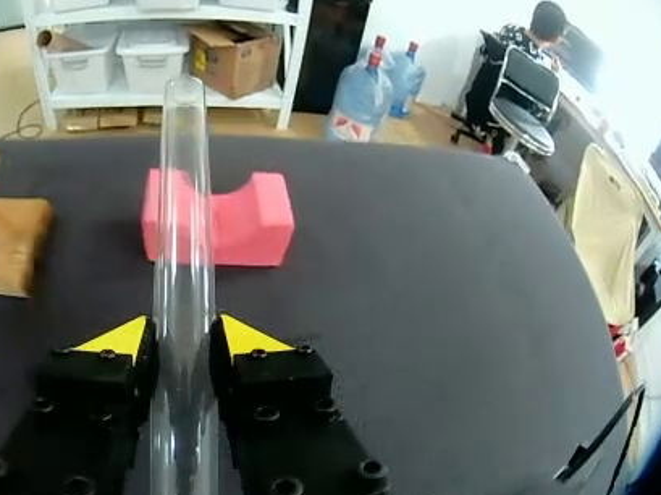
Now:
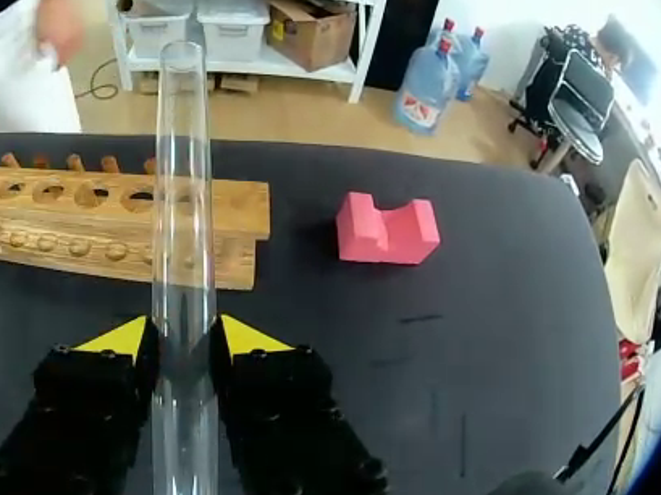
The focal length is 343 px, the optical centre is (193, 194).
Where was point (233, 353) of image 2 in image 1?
on the gripper
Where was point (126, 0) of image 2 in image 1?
[46, 35]
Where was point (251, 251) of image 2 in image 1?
[26, 248]
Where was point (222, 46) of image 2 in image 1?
[142, 78]
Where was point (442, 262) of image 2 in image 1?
[322, 261]
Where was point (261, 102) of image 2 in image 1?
hidden
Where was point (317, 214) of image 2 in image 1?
[132, 207]
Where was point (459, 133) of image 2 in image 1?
hidden
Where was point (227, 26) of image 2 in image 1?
[146, 58]
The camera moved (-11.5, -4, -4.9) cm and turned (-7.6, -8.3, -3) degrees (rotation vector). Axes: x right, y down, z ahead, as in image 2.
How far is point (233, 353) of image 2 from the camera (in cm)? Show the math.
In image 1: it moves with the camera, so can't triangulate
Estimated depth ≈ 8.2 cm
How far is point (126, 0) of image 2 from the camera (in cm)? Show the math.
In image 1: (46, 35)
Lens distortion: too large to triangulate
Estimated depth ≈ 122.9 cm
